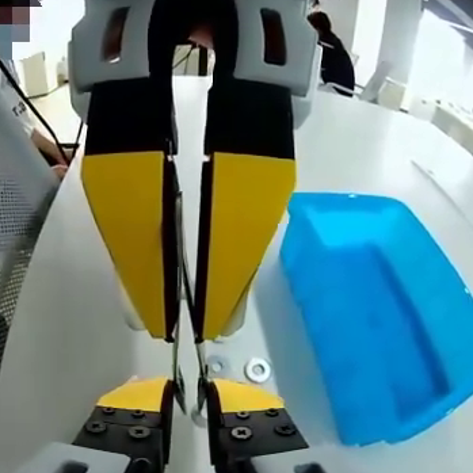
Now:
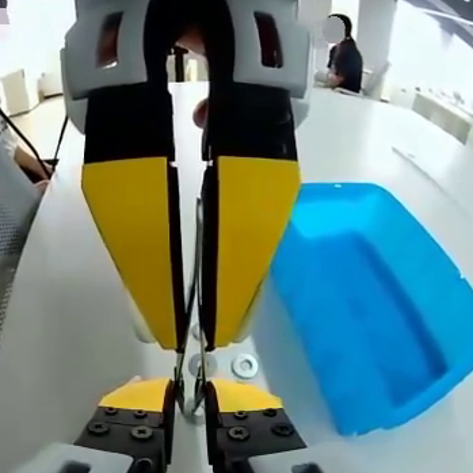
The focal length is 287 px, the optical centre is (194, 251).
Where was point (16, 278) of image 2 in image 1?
[31, 263]
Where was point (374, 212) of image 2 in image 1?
[392, 225]
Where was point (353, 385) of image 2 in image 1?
[362, 397]
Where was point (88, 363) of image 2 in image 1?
[99, 356]
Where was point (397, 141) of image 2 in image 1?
[416, 155]
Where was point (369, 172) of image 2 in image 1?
[385, 185]
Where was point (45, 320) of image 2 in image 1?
[57, 309]
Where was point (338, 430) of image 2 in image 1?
[341, 439]
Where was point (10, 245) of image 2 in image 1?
[22, 227]
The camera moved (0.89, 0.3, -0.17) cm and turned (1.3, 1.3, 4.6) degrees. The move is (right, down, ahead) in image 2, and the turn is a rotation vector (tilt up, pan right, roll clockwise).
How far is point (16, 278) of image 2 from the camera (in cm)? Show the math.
Match in image 1: (31, 263)
Lens distortion: too large to triangulate
Estimated depth ≈ 19.8 cm
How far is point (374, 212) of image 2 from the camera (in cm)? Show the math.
Match in image 1: (392, 225)
Lens distortion: too large to triangulate
Estimated depth ≈ 21.2 cm
